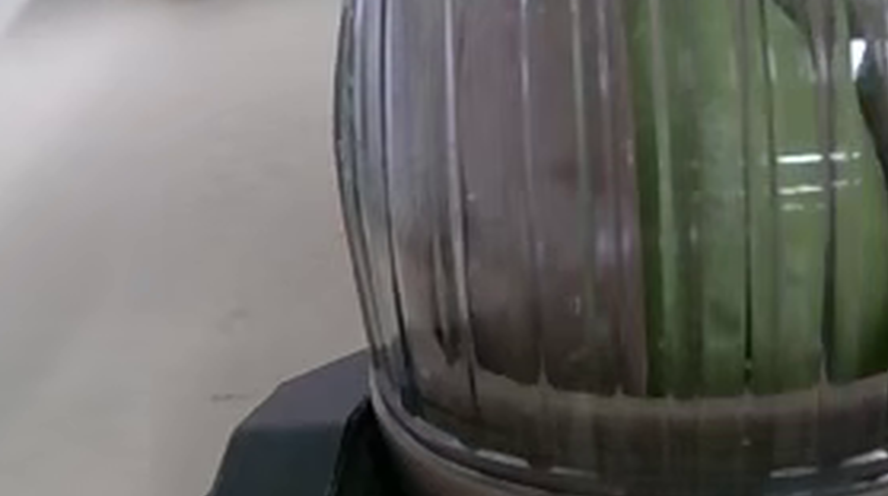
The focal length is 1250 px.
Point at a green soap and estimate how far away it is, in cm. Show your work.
Location: (736, 176)
Edges: (640, 180), (881, 164)
Apparent size = sqrt((881 - 640)**2 + (180 - 164)**2) = 242 px
Real size ~ 1.2 cm
Depth = focal length * real size / apparent size = 1250 * 1.2 / 242 = 6.2 cm
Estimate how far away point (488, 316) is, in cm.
6.7
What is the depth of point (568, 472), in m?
0.068
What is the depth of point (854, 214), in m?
0.063
